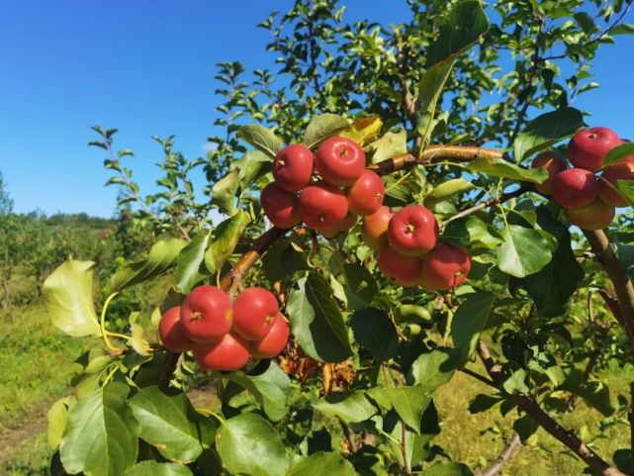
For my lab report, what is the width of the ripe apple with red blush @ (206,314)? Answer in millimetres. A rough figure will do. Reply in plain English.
The ripe apple with red blush @ (206,314) has a width of 40 mm.
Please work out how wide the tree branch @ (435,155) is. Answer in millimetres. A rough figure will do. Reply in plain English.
The tree branch @ (435,155) measures 14 mm across.
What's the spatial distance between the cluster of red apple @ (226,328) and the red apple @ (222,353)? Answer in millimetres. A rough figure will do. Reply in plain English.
From the cluster of red apple @ (226,328) to the red apple @ (222,353) it is 23 mm.
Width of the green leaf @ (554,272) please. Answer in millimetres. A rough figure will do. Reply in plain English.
A grasp on the green leaf @ (554,272) requires a jaw opening of about 57 mm.
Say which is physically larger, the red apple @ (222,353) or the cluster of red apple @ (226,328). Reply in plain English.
By real-world size, the winner out of the cluster of red apple @ (226,328) and the red apple @ (222,353) is the cluster of red apple.
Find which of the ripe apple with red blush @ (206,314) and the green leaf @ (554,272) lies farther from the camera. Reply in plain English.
Of the two, the ripe apple with red blush @ (206,314) and the green leaf @ (554,272), the farther is the green leaf.
